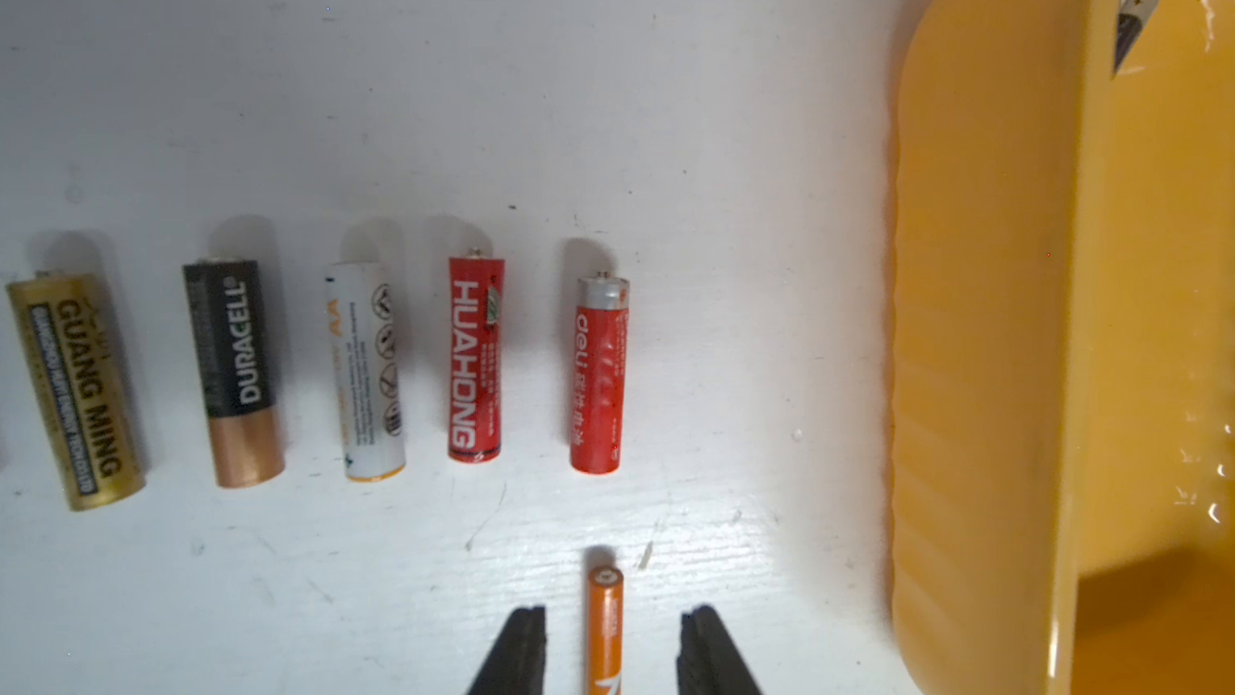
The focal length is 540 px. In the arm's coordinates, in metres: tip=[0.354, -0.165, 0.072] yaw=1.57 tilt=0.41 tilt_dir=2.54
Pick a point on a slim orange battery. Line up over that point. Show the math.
Slim orange battery: pixel (604, 652)
Where the gripper would land: (568, 487)
Gap right in the picture ≈ 0.008 m
Gap up in the picture ≈ -0.043 m
Picture right, in the arm's axes = (cos(yaw), sin(yaw)) = (cos(1.57), sin(1.57)) = (0.001, 1.000)
Picture up, in the arm's axes = (-sin(yaw), cos(yaw)) = (-1.000, 0.001)
Move = gap right · picture right + gap up · picture up = 0.008 · (0.001, 1.000) + (-0.043) · (-1.000, 0.001) = (0.043, 0.008) m
Goal = tip + move = (0.354, -0.165) + (0.043, 0.008) = (0.397, -0.157) m
Distance to move = √(0.043² + 0.008²) = 0.044 m
Lined up to begin with (within 0.02 m)? 0.044 ≥ 0.02, so no
